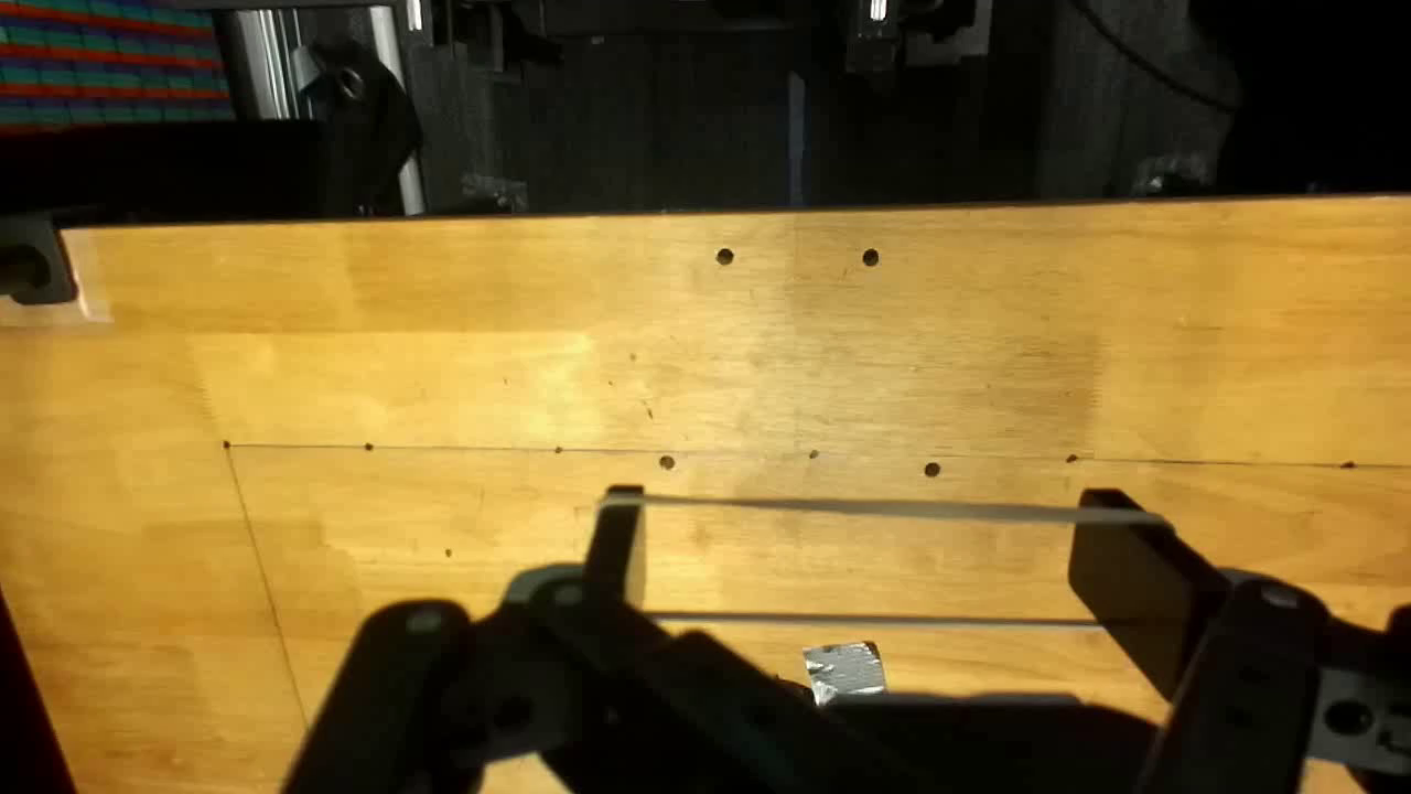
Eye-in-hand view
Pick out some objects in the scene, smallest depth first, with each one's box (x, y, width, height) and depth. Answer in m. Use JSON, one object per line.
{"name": "silver duct tape piece", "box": [599, 494, 571, 32], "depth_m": 0.483}
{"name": "black clamp", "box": [0, 212, 78, 93], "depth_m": 0.494}
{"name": "silver duct tape piece", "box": [803, 642, 83, 64], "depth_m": 0.529}

